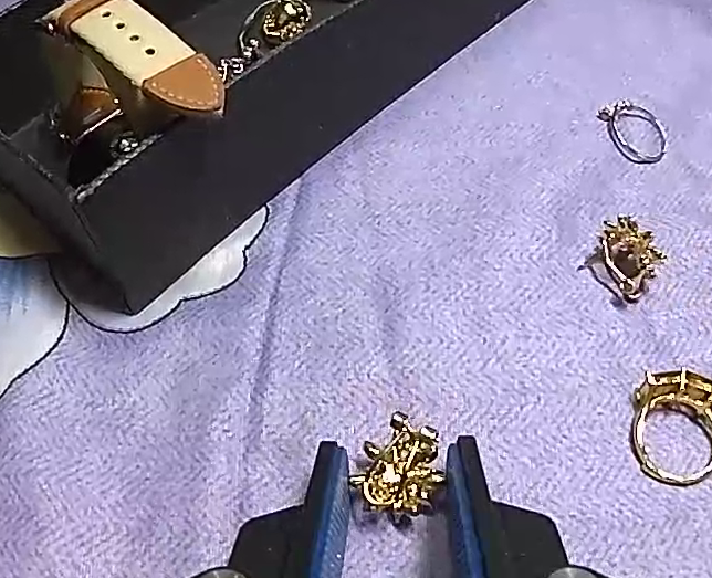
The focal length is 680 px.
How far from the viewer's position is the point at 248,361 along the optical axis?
149mm

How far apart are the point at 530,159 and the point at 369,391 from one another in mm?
84

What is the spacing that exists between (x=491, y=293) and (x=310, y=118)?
6.6 cm

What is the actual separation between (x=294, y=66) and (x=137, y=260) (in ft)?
0.194

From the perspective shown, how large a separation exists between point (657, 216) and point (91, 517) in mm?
155

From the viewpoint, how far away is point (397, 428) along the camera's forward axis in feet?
0.433

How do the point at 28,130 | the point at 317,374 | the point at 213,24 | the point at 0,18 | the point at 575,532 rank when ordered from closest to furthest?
the point at 575,532
the point at 317,374
the point at 0,18
the point at 28,130
the point at 213,24

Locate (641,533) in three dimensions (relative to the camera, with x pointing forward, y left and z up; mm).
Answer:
(118, -55, -48)

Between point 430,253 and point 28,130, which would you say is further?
point 28,130

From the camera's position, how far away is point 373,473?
0.418ft

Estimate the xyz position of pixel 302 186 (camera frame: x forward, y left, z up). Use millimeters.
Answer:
(183, 15, 28)

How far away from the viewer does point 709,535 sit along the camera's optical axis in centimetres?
11.6

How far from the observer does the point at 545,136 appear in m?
0.188

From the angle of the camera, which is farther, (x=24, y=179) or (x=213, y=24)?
(x=213, y=24)

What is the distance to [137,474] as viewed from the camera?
0.429 feet

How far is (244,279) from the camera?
0.538ft

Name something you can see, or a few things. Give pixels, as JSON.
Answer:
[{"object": "gold ring", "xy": [684, 426]}]

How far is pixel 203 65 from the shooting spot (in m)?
0.134
